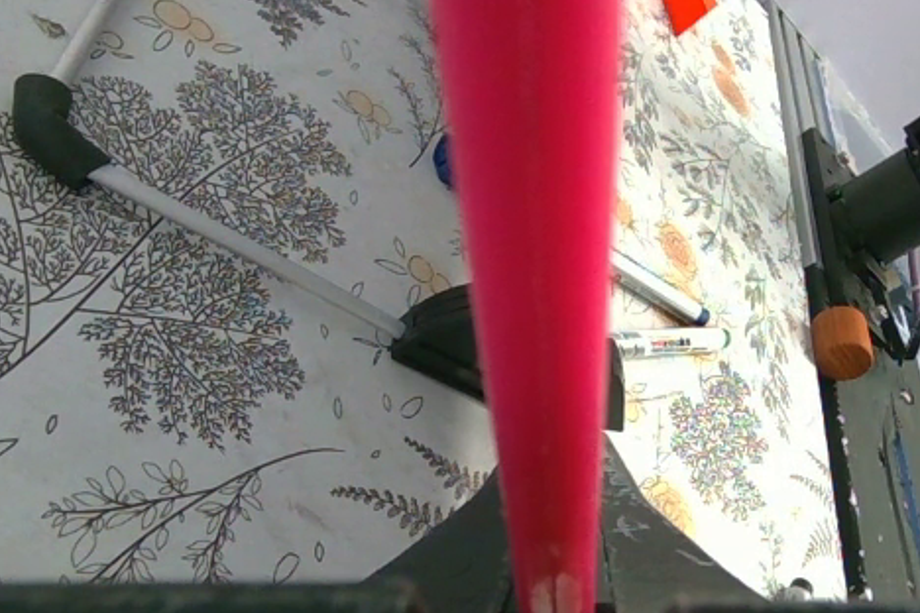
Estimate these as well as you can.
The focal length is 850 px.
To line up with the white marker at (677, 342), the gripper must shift right.
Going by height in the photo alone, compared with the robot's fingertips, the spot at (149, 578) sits lower.
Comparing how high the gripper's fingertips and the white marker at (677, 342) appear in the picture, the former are lower.
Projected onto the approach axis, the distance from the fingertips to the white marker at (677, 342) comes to 13.7 cm.
